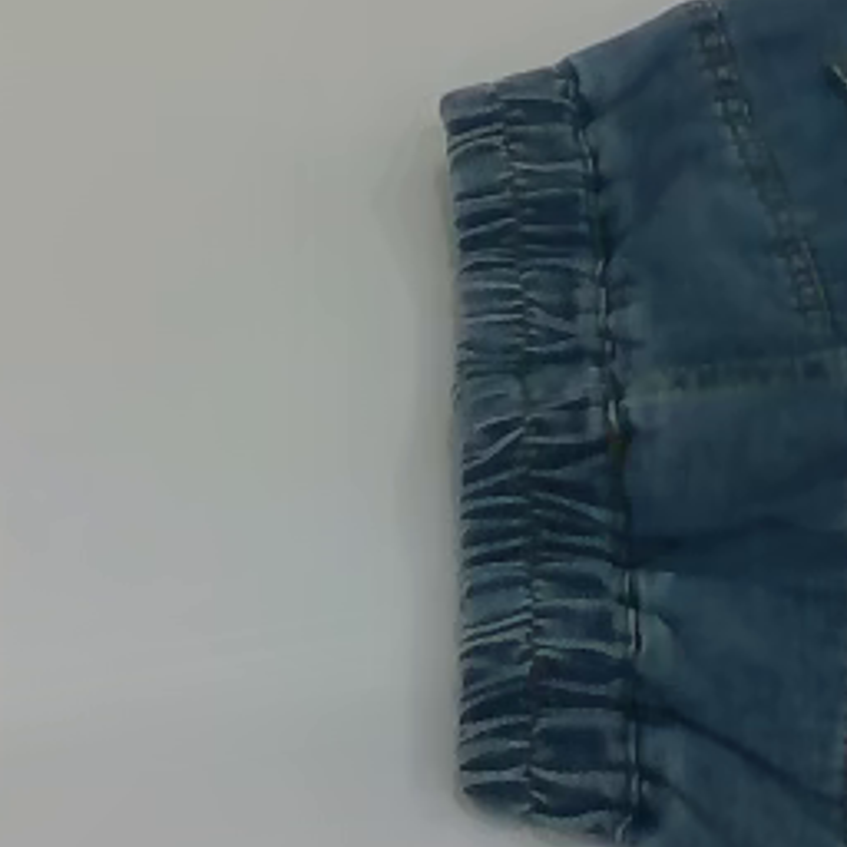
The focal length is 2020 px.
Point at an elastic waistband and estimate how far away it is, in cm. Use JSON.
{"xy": [547, 587], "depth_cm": 51.0}
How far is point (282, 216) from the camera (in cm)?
61.5
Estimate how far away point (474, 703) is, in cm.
49.5
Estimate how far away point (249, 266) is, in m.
0.602
